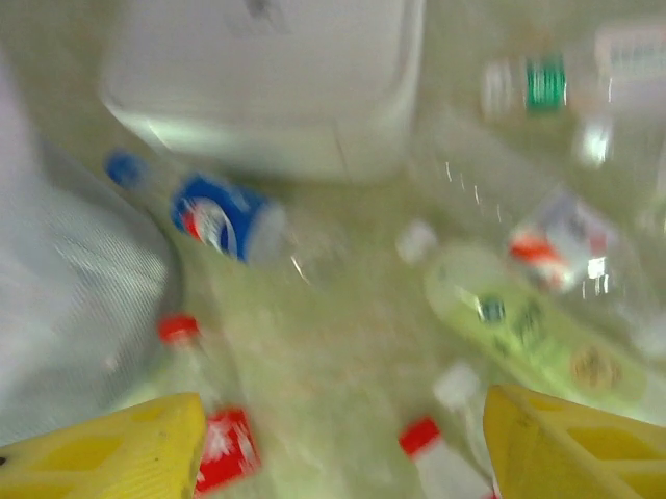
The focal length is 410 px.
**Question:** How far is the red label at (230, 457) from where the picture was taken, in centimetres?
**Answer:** 27.9

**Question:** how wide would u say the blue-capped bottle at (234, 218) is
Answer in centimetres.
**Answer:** 5.5

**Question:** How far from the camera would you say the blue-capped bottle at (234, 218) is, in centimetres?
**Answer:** 31.7

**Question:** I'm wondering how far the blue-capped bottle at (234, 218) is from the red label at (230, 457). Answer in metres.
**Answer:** 0.173

